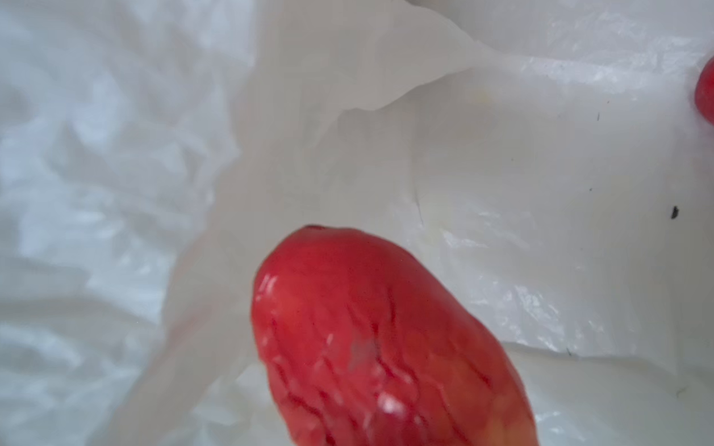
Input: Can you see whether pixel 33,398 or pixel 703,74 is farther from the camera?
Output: Pixel 703,74 is further away.
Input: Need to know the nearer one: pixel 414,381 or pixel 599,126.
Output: That would be pixel 414,381.
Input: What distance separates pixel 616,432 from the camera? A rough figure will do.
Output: I'd say 15 cm.
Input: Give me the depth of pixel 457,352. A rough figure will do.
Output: Around 6 cm.
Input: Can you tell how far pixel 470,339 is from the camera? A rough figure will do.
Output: 7 cm, roughly.
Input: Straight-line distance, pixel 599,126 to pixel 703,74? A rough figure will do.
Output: approx 5 cm
